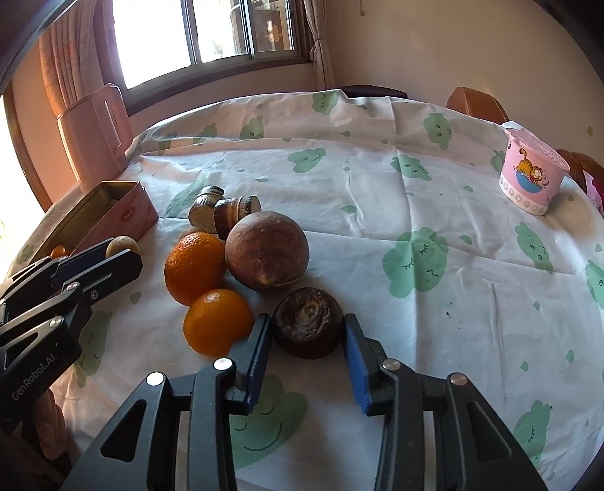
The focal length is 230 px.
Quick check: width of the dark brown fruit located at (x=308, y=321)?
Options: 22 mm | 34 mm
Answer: 34 mm
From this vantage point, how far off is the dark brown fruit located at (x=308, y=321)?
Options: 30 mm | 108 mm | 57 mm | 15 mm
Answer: 108 mm
